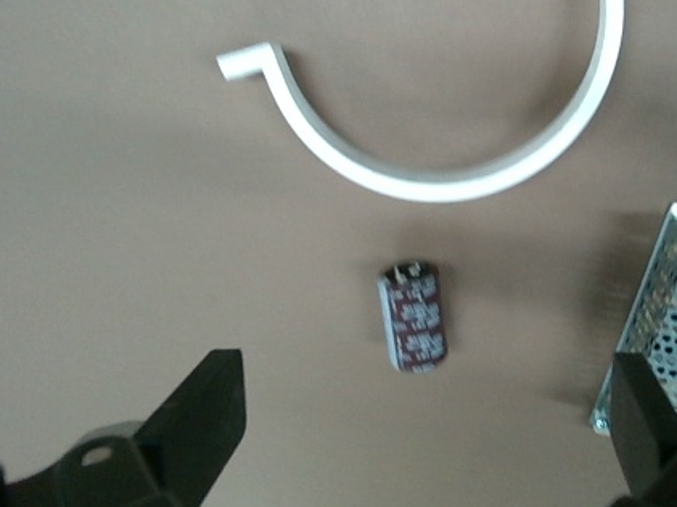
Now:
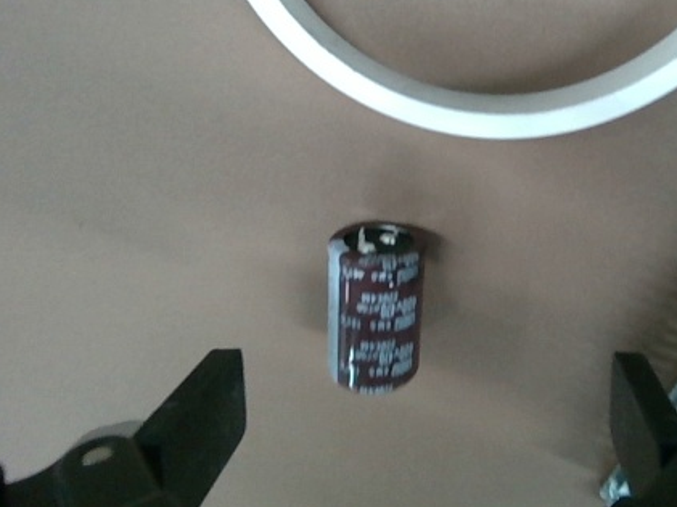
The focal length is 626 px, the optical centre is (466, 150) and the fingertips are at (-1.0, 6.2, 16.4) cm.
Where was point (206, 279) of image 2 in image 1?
[301, 318]
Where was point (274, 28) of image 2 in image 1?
[321, 156]
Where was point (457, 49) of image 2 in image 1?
[435, 145]
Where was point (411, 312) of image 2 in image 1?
[436, 315]
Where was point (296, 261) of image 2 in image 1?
[358, 295]
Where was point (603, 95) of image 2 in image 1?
[526, 158]
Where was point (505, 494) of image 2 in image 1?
[524, 434]
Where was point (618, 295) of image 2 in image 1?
[569, 281]
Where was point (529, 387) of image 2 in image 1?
[524, 352]
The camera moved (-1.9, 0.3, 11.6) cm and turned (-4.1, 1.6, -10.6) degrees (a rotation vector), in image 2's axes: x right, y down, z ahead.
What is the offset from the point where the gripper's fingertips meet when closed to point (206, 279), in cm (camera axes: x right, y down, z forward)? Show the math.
In image 1: (301, 318)
Lens distortion: small
Without the rotation = (301, 318) rotated by (4.1, -1.6, 10.6) degrees = (261, 238)
Shift in x = 261 - 206 = 55 px
Pixels from centre = 261 - 466 = -205 px
Depth = (focal length · move right - pixels from centre · move ahead) / shift = (626 · (-1.9) - (-205) · 11.6) / 55 = (-1189.4 - (-2378)) / 55 = 1188.6 / 55 = 21.6 cm
Right of the camera = (x - centre x) · depth / focal length = (206 - 466) · 21.6 / 626 = -9.0 cm
Down from the camera = (y - centre y) · depth / focal length = (279 - 150) · 21.6 / 626 = 4.5 cm
Offset = (right, down, depth) - fingertips = (-9.0, 4.5, 21.6) - (-1.0, 6.2, 16.4) = (-8.0, -1.7, 5.2) cm
Would the fingertips close on that exact spot? no
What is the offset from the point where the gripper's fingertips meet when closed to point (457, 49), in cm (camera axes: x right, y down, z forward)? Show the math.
In image 1: (435, 145)
Lens distortion: small
Without the rotation = (435, 145) rotated by (4.1, -1.6, 10.6) degrees = (423, 93)
Shift in y = 93 - 49 = 44 px
Pixels from centre = 93 - 150 = -57 px
Depth = (focal length · move down - pixels from centre · move ahead) / shift = (626 · 0.3 - (-57) · 11.6) / 44 = (187.8 - (-661.2)) / 44 = 849 / 44 = 19.3 cm
Right of the camera = (x - centre x) · depth / focal length = (457 - 466) · 19.3 / 626 = -0.3 cm
Down from the camera = (y - centre y) · depth / focal length = (49 - 150) · 19.3 / 626 = -3.1 cm
Offset = (right, down, depth) - fingertips = (-0.3, -3.1, 19.3) - (-1.0, 6.2, 16.4) = (0.7, -9.3, 2.9) cm
Would the fingertips close on that exact spot? no
